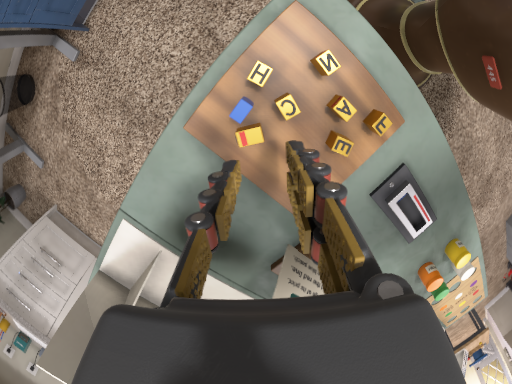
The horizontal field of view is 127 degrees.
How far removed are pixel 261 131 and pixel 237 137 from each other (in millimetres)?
27

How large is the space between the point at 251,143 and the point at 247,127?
0.019 m

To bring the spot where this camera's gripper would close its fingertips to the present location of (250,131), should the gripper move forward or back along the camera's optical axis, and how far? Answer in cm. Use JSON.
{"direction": "forward", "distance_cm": 7.1}

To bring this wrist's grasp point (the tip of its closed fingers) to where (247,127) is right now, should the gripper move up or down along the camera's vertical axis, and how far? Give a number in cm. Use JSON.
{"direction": "up", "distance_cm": 6.2}

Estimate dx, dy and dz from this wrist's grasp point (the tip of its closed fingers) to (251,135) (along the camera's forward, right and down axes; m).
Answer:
(0.073, -0.010, -0.051)

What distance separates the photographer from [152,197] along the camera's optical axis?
0.316 metres

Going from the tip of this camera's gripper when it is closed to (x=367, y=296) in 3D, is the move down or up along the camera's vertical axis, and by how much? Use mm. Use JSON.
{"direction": "down", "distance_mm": 36}

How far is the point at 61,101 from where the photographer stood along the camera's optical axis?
3.180 feet

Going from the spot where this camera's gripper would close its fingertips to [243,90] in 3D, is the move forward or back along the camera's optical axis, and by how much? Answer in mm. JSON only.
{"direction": "forward", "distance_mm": 70}

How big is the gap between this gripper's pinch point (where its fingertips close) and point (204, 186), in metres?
0.156

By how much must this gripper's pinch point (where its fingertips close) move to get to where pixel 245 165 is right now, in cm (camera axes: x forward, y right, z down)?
(11.3, -1.9, -2.3)

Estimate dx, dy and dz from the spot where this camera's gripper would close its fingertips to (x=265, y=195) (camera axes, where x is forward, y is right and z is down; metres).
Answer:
(0.142, 0.007, 0.014)

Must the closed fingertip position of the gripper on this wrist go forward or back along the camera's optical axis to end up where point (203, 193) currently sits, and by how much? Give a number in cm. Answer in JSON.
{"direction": "back", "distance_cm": 3.5}

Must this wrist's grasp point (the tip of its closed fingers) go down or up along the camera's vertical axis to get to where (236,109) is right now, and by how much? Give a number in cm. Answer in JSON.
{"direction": "up", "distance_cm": 7.0}

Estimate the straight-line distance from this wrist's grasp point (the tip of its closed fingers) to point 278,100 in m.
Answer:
0.099

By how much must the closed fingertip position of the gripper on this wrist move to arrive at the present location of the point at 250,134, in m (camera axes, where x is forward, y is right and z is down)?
(0.072, -0.012, -0.052)

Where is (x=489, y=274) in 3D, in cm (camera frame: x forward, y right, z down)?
(176.6, 306.4, 108.3)

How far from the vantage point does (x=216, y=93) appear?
24.0cm

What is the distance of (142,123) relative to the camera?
3.483 ft
